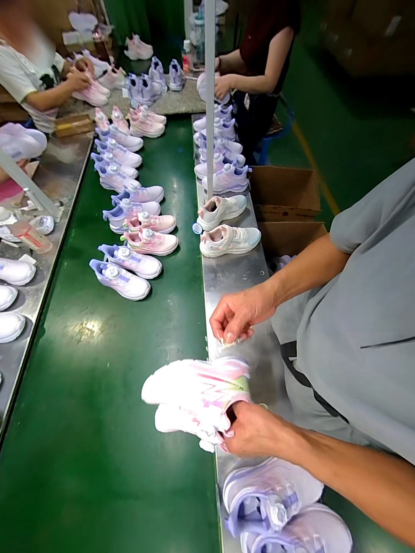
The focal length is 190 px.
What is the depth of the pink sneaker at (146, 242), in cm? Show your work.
Edges: (121, 236), (175, 249)
True span parallel to the image plane ≈ 21.1 cm
Span in the image = √((175 − 121)² + (249 − 236)²) = 56 px
Depth = focal length × true span ÷ span in the image = 190 × 21.1 ÷ 56 = 71.6 cm
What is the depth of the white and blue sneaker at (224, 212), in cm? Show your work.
Edges: (196, 221), (245, 196)
True span parallel to the image plane ≈ 21.7 cm
Span in the image = √((245 − 196)² + (221 − 196)²) = 55 px
Depth = focal length × true span ÷ span in the image = 190 × 21.7 ÷ 55 = 75.0 cm
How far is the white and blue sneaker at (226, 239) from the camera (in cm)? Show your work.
Edges: (199, 243), (261, 235)
True span parallel to the image plane ≈ 22.7 cm
Span in the image = √((261 − 199)² + (243 − 235)²) = 63 px
Depth = focal length × true span ÷ span in the image = 190 × 22.7 ÷ 63 = 68.5 cm
